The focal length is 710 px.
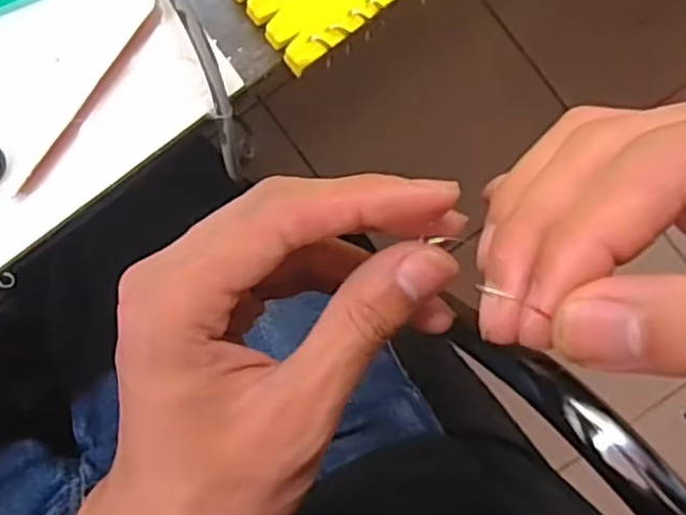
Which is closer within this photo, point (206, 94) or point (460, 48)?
point (206, 94)

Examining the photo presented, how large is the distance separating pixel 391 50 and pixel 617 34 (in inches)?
12.66

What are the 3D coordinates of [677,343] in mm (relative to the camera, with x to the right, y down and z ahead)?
(60, 15, 152)

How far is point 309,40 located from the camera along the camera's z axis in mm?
255

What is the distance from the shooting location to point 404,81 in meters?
1.026

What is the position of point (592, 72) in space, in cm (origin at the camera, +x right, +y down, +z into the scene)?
(34.7, -27.2, 112.7)

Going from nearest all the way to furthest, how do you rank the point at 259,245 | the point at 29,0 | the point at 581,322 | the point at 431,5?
the point at 581,322
the point at 259,245
the point at 29,0
the point at 431,5

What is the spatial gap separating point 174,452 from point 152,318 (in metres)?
0.037

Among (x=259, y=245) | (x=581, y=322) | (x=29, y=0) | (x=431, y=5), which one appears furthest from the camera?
(x=431, y=5)

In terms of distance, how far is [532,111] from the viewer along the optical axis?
1.007m

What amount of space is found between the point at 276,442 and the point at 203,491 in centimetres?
2.5

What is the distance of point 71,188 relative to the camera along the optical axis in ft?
0.850

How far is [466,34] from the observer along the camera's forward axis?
98.8 cm

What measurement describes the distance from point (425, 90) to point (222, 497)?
90.2 cm

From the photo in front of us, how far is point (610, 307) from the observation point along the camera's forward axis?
0.505ft

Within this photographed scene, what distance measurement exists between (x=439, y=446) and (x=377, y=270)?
27.6 centimetres

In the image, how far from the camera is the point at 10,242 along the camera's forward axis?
0.257m

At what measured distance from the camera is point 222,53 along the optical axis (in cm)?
26.4

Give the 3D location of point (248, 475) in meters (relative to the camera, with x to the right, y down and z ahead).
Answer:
(-0.026, 0.057, 0.188)

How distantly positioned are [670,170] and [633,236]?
15 millimetres

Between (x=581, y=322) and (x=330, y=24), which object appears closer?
(x=581, y=322)

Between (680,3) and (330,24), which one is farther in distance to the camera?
(680,3)

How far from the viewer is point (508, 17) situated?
113.7cm
